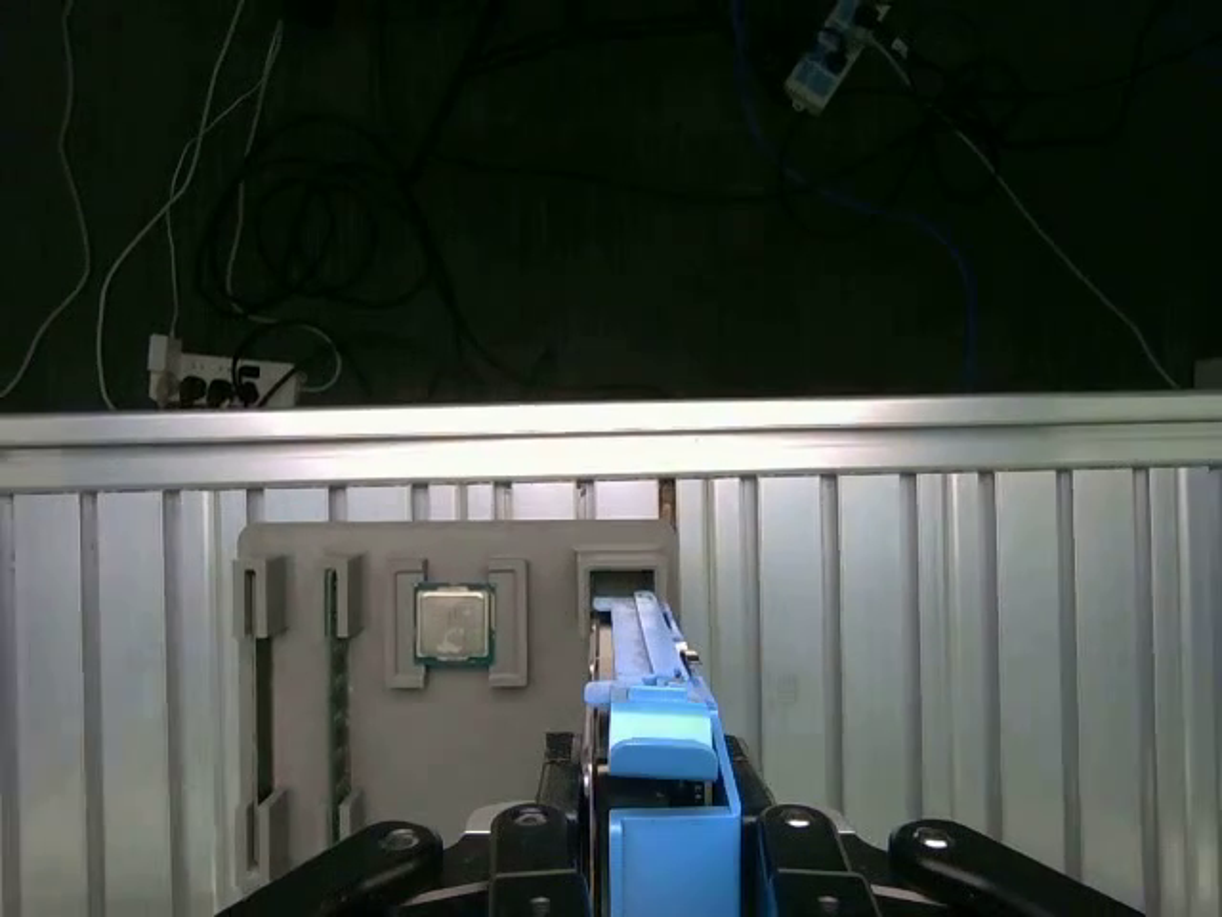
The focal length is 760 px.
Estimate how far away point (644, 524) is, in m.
0.361
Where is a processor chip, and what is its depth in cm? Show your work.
Position in the image: (451, 612)
Edge pixels: (454, 585), (454, 663)
Apparent span = 663 - 585 = 78 px
Physical span ≈ 3.6 cm
Distance = focal length · physical span / apparent span = 760 · 3.6 / 78 = 35.1 cm
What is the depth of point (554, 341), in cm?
119.1
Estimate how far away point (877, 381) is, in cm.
120.4
